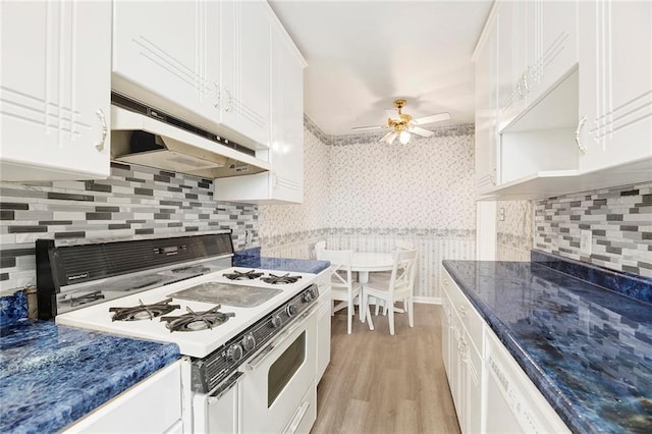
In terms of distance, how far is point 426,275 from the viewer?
390 cm

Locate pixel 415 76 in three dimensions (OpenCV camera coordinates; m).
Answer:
(0.77, -1.21, 2.45)

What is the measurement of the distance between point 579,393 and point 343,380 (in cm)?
181

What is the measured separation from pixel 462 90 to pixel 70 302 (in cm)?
315

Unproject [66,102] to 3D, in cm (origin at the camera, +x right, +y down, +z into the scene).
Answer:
(-65, -29, 71)

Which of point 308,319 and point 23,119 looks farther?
point 308,319

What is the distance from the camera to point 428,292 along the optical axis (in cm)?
390

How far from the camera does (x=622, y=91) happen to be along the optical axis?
0.69m

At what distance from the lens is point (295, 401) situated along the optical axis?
1.33 m

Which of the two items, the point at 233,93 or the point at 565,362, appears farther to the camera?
the point at 233,93

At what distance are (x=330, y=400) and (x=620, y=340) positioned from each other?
1.60 m

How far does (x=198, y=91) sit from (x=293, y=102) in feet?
3.31

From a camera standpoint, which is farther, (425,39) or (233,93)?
(425,39)

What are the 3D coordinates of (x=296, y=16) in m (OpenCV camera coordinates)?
(-0.18, -1.24, 1.75)

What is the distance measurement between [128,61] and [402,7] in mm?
1497

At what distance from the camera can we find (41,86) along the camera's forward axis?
2.16 feet

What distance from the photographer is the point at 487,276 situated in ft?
5.05

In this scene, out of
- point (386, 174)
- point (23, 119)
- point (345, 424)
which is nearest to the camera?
point (23, 119)

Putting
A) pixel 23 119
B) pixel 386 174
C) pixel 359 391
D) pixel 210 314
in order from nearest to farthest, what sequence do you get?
1. pixel 23 119
2. pixel 210 314
3. pixel 359 391
4. pixel 386 174

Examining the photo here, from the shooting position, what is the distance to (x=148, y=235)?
52.9 inches

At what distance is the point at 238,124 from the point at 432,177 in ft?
10.2

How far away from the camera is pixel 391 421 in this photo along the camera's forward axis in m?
1.69

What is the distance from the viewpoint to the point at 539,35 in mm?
1117
